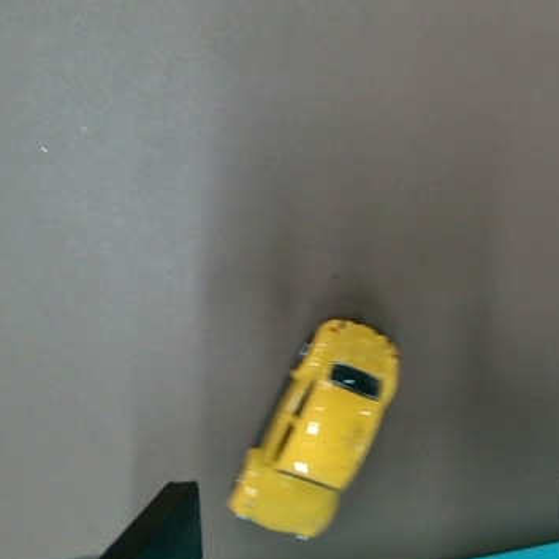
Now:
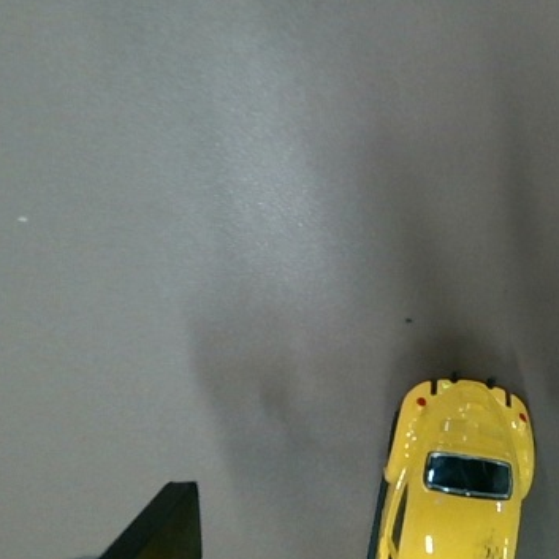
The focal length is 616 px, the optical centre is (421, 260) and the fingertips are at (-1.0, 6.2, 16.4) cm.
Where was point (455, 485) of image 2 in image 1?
[347, 384]
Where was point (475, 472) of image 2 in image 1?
[362, 380]
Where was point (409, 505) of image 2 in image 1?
[313, 392]
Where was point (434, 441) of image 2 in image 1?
[339, 355]
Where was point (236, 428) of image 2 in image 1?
[215, 321]
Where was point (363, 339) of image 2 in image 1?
[302, 281]
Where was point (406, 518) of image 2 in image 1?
[309, 400]
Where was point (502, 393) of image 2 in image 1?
[386, 338]
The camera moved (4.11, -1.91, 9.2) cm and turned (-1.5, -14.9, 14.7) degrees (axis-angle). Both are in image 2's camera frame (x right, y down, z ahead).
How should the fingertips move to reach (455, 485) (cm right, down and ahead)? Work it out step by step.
Match in image 1: (347, 384)
Lens distortion: small
Without the rotation = (347, 384) rotated by (1.5, 14.9, -14.7) degrees = (539, 363)
Shift in y = 363 - 485 = -122 px
Pixels from centre = 363 - 260 = 103 px
Depth = (focal length * move down - pixels from centre * move ahead) / shift = (616 * (-1.91) - 103 * 9.2) / (-122) = (-1176.56 - 947.6) / (-122) = -2124.16 / (-122) = 17.4 cm
Right of the camera = (x - centre x) * depth / focal length = (455 - 421) * 17.4 / 616 = 1.0 cm
Down from the camera = (y - centre y) * depth / focal length = (485 - 260) * 17.4 / 616 = 6.4 cm
From the fingertips = (right, down, depth) - fingertips = (1.0, 6.4, 17.4) - (-1.0, 6.2, 16.4) = (2.0, 0.2, 1.0) cm
If I closed now, would that point be between the fingertips? maybe
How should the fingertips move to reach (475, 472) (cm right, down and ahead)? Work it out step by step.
Match in image 1: (362, 380)
Lens distortion: small
Without the rotation = (362, 380) rotated by (1.5, 14.9, -14.7) degrees = (552, 356)
Shift in y = 356 - 472 = -116 px
Pixels from centre = 356 - 260 = 96 px
Depth = (focal length * move down - pixels from centre * move ahead) / shift = (616 * (-1.91) - 96 * 9.2) / (-116) = (-1176.56 - 883.2) / (-116) = -2059.76 / (-116) = 17.8 cm
Right of the camera = (x - centre x) * depth / focal length = (475 - 421) * 17.8 / 616 = 1.6 cm
Down from the camera = (y - centre y) * depth / focal length = (472 - 260) * 17.8 / 616 = 6.1 cm
From the fingertips = (right, down, depth) - fingertips = (1.6, 6.1, 17.8) - (-1.0, 6.2, 16.4) = (2.6, -0.1, 1.4) cm
If I closed now, would that point be between the fingertips? maybe
